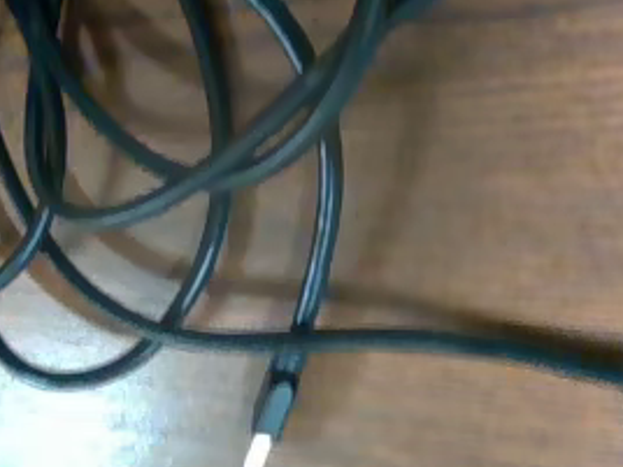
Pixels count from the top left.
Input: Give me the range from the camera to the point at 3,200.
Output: ~9.4 inches.
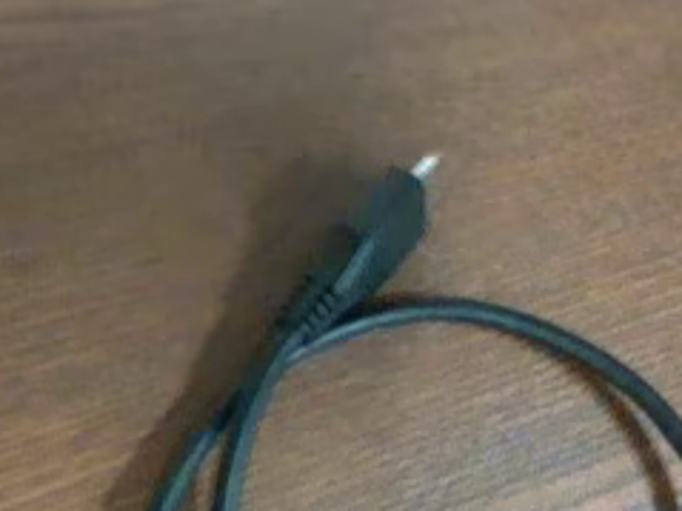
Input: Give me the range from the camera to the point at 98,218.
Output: ~8.0 inches.
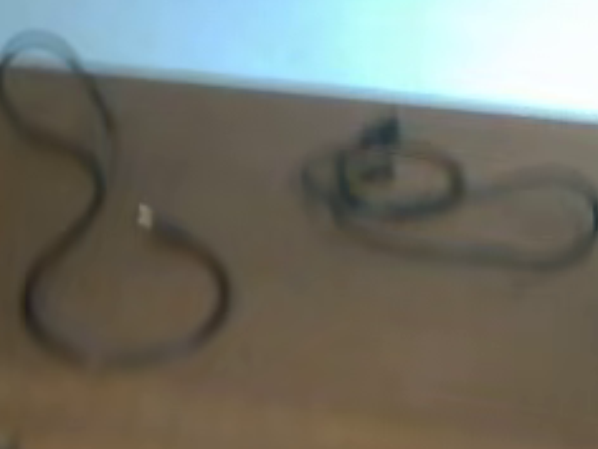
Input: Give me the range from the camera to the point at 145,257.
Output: ~25.8 inches.
